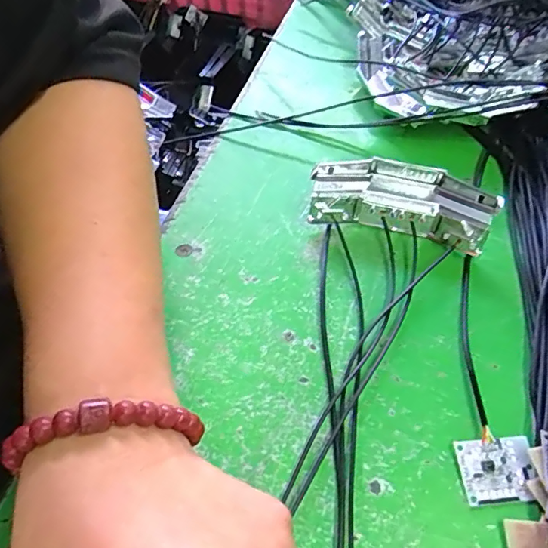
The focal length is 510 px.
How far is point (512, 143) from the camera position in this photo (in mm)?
341

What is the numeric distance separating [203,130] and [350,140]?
33.2cm

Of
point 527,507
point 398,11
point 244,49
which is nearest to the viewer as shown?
point 527,507

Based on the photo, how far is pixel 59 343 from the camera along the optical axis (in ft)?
0.595

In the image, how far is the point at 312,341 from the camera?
0.810ft

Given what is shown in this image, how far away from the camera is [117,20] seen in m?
0.257

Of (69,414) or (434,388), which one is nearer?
(69,414)

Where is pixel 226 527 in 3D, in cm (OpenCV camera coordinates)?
(-1.4, 7.6, 15.2)

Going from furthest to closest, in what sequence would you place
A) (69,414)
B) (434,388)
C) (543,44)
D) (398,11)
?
(398,11) → (543,44) → (434,388) → (69,414)

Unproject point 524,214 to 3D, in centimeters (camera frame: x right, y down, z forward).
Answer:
(14.9, -3.5, 30.4)

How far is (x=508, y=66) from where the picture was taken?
1.196ft

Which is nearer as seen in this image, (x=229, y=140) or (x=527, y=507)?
(x=527, y=507)

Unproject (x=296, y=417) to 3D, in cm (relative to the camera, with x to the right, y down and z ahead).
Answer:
(1.0, 6.3, 22.4)

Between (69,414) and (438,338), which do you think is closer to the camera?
(69,414)

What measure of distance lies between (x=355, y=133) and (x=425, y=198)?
83 mm

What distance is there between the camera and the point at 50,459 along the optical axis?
6.24 inches

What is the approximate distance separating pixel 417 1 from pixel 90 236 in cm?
31.5

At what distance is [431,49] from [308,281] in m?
0.219

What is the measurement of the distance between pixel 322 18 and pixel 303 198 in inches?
8.93

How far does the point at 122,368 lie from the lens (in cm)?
18.3

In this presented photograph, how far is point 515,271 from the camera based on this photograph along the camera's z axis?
0.908 ft

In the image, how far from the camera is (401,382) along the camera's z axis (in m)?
0.235

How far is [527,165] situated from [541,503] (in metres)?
0.210
